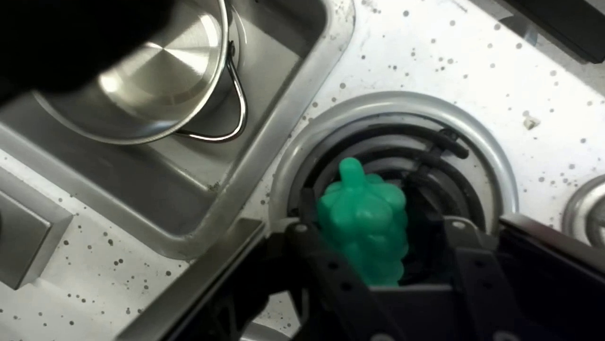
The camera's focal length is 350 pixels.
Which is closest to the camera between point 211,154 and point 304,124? Point 304,124
